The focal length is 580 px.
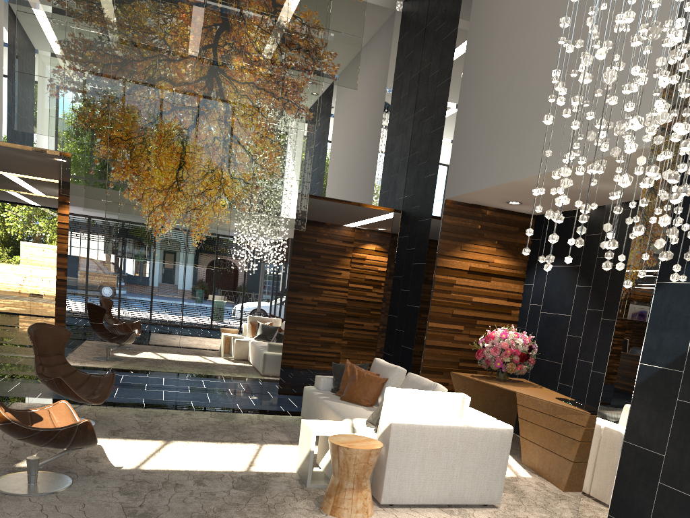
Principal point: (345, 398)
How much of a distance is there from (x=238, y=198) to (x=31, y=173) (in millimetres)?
4450

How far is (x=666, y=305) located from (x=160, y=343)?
19.8ft

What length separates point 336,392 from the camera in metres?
6.48

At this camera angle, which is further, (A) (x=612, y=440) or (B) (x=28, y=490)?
(A) (x=612, y=440)

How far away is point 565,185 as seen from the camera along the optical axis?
2288 millimetres

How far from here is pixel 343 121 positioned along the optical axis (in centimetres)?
785

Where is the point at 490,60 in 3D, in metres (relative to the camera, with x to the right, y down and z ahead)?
(1.55, -3.62, 6.22)

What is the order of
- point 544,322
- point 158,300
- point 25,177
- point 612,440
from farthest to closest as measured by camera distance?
point 25,177, point 158,300, point 544,322, point 612,440

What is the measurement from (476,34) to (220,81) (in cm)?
293

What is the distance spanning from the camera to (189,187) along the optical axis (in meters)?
6.61

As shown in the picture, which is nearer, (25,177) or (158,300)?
(158,300)

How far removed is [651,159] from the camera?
4.05 metres

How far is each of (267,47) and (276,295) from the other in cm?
294

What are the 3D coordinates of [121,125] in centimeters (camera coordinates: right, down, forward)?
(-242, -295, 629)

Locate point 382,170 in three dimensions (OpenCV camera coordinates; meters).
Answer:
(0.52, -3.20, 8.14)

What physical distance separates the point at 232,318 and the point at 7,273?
1031 cm

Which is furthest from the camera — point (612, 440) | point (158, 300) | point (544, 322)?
point (158, 300)

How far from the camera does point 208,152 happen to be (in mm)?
6594

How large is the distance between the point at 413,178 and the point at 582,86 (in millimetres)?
6062

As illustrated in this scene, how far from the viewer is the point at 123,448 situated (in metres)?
5.00

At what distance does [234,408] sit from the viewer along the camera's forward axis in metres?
7.14

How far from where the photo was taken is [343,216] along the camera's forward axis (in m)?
9.81

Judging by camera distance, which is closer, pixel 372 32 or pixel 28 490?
pixel 28 490
